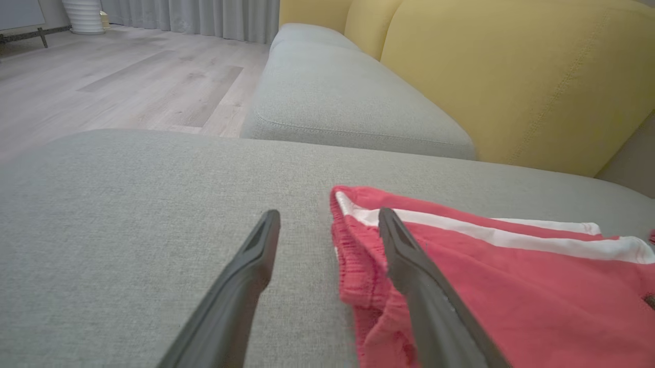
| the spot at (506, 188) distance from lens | 33.9 centimeters. |
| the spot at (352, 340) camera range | 15.2 centimeters. |
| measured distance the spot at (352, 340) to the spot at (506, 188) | 31.4 centimeters. |
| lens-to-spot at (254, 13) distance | 302.2 centimeters. |
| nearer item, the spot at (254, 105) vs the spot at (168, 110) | The spot at (254, 105). |
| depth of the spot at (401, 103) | 64.8 centimeters. |
